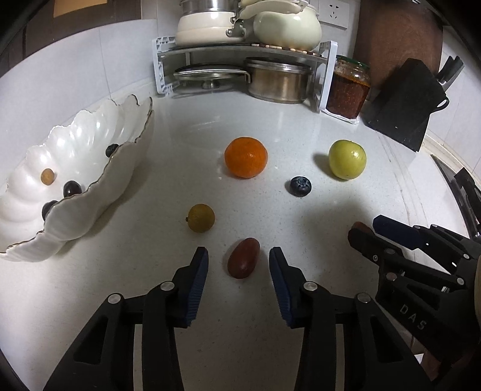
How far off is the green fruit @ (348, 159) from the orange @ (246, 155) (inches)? Close to 4.3 in.
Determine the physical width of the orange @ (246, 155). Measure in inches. roughly 1.7 in
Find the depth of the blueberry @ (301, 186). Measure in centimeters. It's about 16.9 cm away.
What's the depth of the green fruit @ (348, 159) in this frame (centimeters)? 16.9 cm.
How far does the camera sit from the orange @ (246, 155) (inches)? Roughly 6.7 in from the viewpoint.
